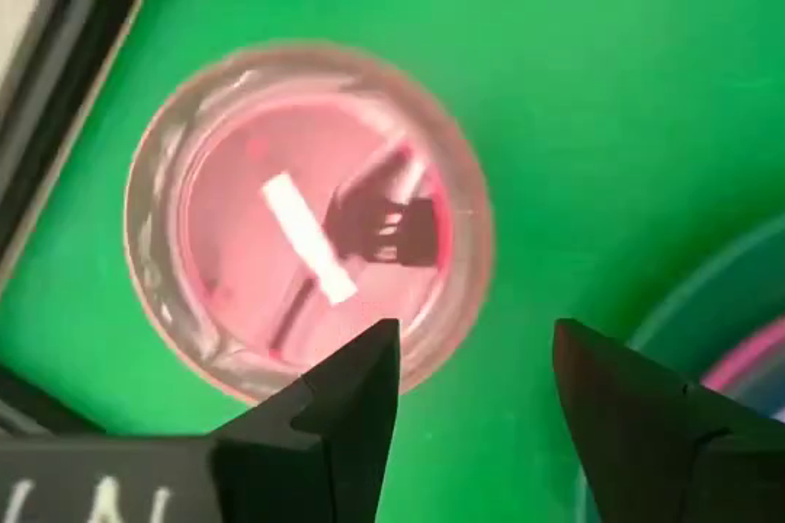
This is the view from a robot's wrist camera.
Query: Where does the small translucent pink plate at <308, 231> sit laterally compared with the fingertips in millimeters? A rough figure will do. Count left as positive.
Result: 66
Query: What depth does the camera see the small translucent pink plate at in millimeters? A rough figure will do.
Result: 204
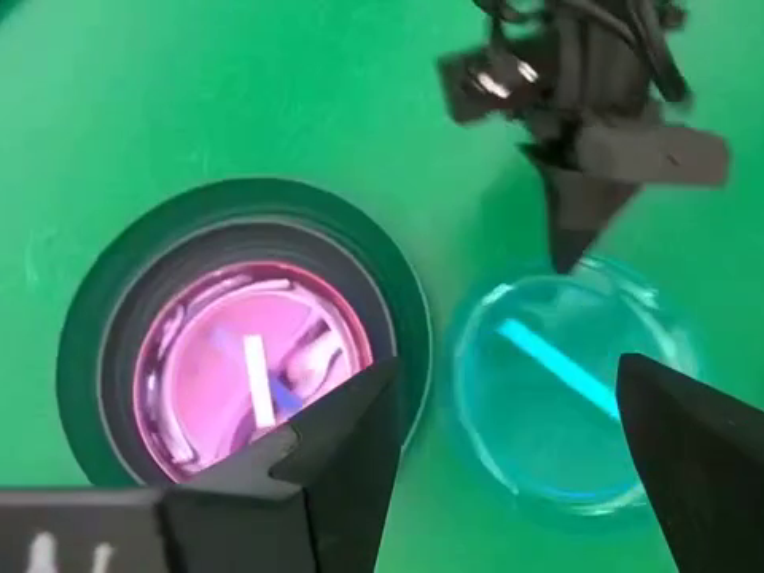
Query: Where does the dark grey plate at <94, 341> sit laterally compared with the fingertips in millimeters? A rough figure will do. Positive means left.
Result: 255
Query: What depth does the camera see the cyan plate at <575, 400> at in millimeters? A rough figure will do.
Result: 359
